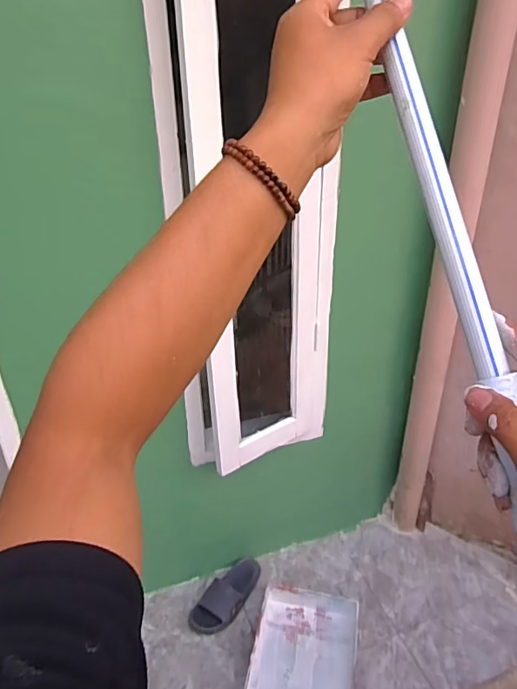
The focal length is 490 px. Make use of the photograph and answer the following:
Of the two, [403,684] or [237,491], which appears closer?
[403,684]

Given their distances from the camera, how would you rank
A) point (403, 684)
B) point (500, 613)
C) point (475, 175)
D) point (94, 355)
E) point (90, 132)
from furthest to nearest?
1. point (500, 613)
2. point (403, 684)
3. point (475, 175)
4. point (90, 132)
5. point (94, 355)

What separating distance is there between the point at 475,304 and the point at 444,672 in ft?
4.58

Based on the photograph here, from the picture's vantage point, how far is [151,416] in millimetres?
313

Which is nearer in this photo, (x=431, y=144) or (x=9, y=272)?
(x=431, y=144)

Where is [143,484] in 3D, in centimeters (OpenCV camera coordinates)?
(-35.3, 42.7, 148.9)

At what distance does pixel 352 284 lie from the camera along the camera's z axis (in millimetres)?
1574

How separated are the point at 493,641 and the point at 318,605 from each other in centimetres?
49.5

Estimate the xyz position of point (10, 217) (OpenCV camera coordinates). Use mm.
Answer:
(-480, -245, 941)

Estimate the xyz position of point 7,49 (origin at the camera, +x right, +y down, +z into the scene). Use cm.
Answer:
(-43.4, -51.1, 84.1)

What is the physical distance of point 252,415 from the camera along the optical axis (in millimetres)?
1327

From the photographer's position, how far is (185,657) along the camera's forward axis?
133.8 cm

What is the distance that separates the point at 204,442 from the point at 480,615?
38.03 inches

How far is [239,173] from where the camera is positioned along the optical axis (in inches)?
11.74

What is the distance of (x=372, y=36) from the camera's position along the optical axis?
30.2 cm

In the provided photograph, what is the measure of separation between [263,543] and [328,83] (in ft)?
5.12

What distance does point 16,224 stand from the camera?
0.95 m

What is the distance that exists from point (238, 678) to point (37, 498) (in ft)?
4.37

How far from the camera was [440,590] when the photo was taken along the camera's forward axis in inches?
59.45

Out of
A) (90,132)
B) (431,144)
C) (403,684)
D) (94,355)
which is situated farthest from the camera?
(403,684)

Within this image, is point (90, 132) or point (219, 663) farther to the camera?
point (219, 663)

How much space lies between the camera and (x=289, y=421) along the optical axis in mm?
1395

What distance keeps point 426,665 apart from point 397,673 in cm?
8.4
